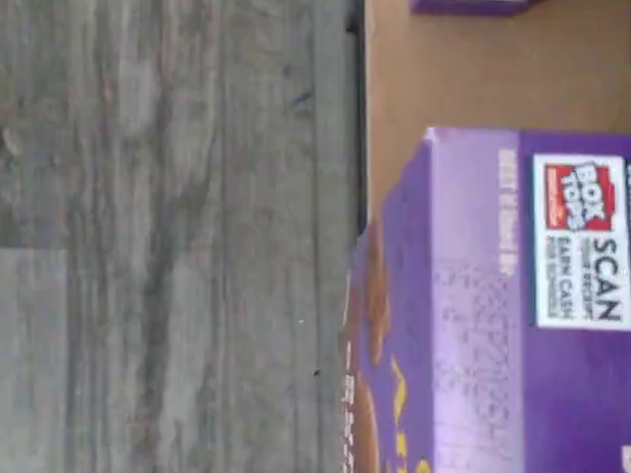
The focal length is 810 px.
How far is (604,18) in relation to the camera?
36.7 centimetres

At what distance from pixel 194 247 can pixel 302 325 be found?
67 mm

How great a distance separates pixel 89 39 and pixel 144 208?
8.9 cm

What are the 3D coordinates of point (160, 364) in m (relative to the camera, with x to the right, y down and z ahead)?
(-0.076, 0.063, 0.404)

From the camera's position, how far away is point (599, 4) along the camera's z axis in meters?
0.37

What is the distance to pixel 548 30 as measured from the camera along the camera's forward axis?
36.4 cm

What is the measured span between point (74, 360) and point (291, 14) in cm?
20.6

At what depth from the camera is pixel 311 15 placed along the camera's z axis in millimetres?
422

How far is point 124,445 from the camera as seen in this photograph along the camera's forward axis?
400mm

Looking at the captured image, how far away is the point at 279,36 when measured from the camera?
420 mm

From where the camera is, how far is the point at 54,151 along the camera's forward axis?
402 millimetres

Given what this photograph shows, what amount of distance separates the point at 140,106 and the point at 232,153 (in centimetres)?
5.1

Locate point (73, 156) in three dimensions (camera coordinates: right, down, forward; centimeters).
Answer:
(-12.0, -4.0, 40.3)

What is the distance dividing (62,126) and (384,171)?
0.541ft

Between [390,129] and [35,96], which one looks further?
[35,96]

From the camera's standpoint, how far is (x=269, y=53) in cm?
41.9

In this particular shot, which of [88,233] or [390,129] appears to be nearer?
[390,129]

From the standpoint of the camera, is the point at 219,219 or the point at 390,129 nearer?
the point at 390,129

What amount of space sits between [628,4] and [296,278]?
0.20 meters

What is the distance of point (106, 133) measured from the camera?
0.41 meters

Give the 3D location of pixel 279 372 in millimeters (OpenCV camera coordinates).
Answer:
(-18, 69, 411)
